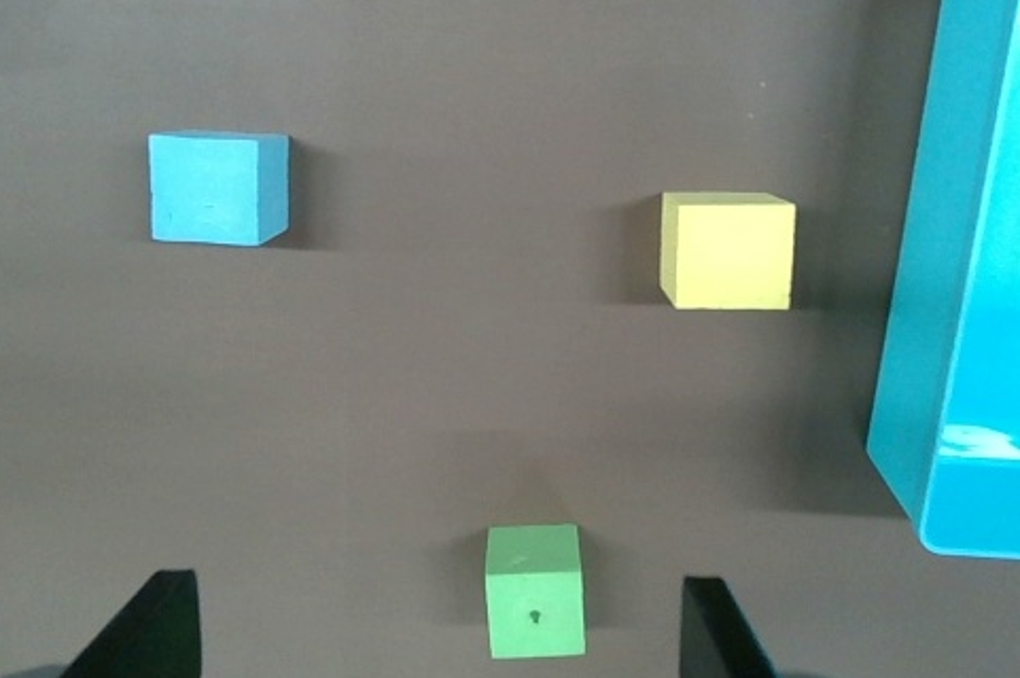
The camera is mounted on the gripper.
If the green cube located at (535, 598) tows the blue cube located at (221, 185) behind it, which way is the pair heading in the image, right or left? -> right
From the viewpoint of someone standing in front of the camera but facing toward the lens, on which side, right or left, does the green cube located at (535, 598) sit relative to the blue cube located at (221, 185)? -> left
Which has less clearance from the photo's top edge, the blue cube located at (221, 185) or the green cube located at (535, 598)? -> the blue cube
